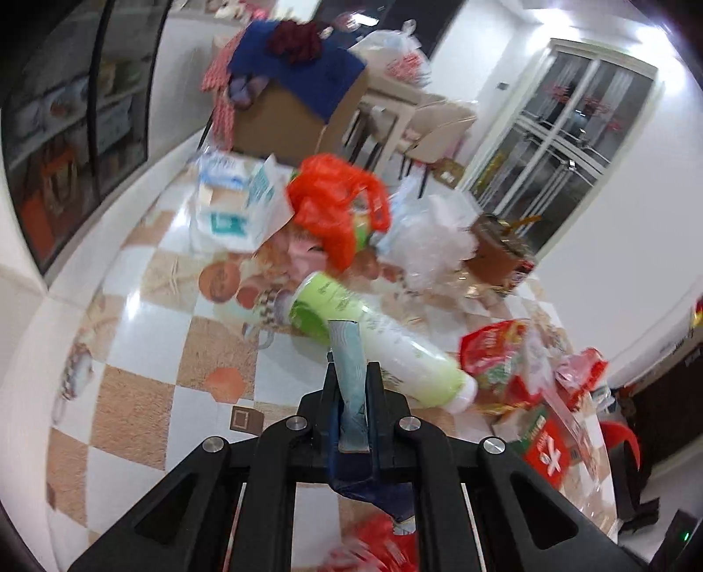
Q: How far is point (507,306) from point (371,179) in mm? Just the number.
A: 301
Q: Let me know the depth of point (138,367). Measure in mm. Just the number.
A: 155
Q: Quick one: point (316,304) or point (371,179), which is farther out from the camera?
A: point (371,179)
